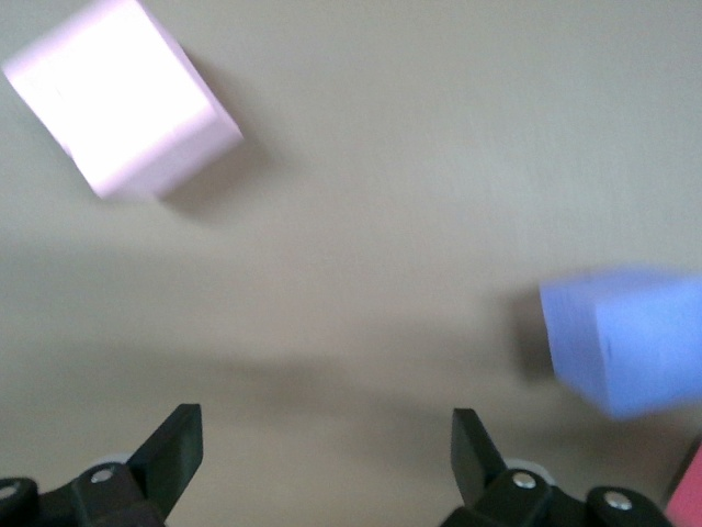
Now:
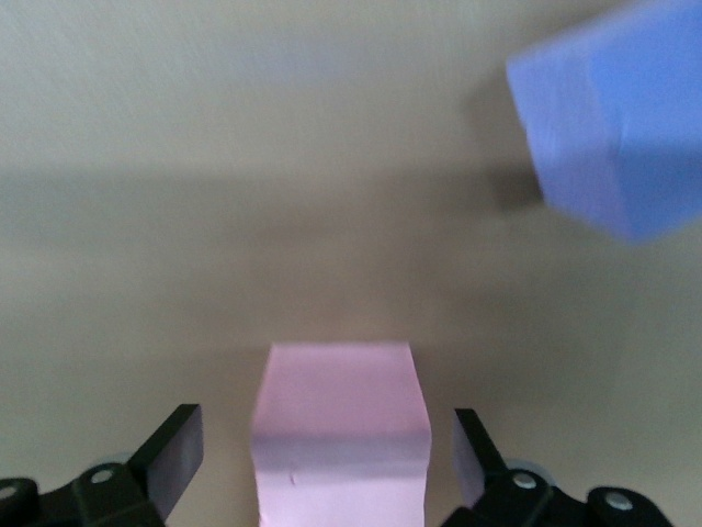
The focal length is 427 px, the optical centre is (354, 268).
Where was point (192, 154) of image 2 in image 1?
[339, 300]
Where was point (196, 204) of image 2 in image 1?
[331, 332]
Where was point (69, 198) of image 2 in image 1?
[248, 311]
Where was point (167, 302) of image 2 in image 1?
[288, 395]
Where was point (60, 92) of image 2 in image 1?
[269, 248]
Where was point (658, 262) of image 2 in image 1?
[627, 426]
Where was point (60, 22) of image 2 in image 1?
[286, 211]
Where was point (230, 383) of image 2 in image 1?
[314, 465]
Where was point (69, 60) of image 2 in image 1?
[282, 232]
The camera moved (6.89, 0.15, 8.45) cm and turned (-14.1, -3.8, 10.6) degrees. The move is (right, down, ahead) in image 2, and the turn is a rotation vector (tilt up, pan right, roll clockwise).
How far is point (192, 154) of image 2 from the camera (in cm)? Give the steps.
Same point in image 1: (339, 300)
Lens distortion: small
With the camera's turn undone = (339, 300) rotated by (14.1, 3.8, -10.6) degrees = (364, 194)
Disparity in x = 364 - 192 = 172 px
Pixels from centre = 364 - 354 = 10 px
Depth = (focal length * move right - pixels from centre * move ahead) / disparity = (427 * 6.89 - 10 * 8.45) / 172 = (2942.03 - 84.5) / 172 = 2857.53 / 172 = 16.6 cm
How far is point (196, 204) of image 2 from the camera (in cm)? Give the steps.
Same point in image 1: (331, 332)
Lens distortion: small
With the camera's turn undone = (331, 332) rotated by (14.1, 3.8, -10.6) degrees = (362, 227)
Disparity in x = 362 - 196 = 166 px
Pixels from centre = 362 - 354 = 8 px
Depth = (focal length * move right - pixels from centre * move ahead) / disparity = (427 * 6.89 - 8 * 8.45) / 166 = (2942.03 - 67.6) / 166 = 2874.43 / 166 = 17.3 cm
